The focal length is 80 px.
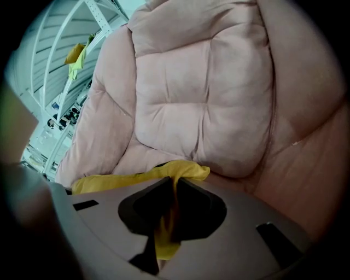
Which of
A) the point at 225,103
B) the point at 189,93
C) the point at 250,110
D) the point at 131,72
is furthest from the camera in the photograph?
the point at 131,72

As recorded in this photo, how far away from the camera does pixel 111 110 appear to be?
0.213 meters

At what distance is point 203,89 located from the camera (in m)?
0.141

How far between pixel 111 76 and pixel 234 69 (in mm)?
317

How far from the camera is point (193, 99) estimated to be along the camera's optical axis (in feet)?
0.550

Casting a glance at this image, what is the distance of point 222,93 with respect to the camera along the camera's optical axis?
0.112 m

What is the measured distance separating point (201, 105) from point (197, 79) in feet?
0.176

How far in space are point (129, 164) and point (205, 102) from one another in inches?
10.85

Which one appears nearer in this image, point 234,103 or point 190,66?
point 234,103

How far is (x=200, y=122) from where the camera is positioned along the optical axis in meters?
0.162

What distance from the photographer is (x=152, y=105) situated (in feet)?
0.716

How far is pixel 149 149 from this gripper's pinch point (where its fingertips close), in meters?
0.174

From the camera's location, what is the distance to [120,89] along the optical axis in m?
0.211

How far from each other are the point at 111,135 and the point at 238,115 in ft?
1.041

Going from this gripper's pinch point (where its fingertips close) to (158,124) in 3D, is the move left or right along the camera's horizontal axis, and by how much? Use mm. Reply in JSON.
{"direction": "left", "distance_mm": 41}

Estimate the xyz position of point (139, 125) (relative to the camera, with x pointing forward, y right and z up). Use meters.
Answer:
(0.253, -0.119, 0.037)

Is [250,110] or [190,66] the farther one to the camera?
[190,66]

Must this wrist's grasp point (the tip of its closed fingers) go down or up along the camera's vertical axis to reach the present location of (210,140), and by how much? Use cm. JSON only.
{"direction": "up", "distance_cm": 4.9}

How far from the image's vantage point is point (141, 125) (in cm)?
24.8

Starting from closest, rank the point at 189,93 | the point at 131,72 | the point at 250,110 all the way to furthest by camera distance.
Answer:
the point at 250,110 → the point at 189,93 → the point at 131,72

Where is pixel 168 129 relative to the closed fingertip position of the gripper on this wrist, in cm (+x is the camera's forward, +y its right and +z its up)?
(10.1, -1.3, 7.4)

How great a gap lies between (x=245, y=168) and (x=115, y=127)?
34.1cm

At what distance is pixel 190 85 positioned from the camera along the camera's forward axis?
5.95 inches

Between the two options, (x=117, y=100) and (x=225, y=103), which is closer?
(x=225, y=103)

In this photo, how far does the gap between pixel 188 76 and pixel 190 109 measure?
2.79 inches

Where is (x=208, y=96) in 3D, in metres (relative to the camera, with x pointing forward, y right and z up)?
(0.142, 0.062, 0.077)

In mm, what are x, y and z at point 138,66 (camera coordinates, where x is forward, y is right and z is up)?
(191, -113, 215)
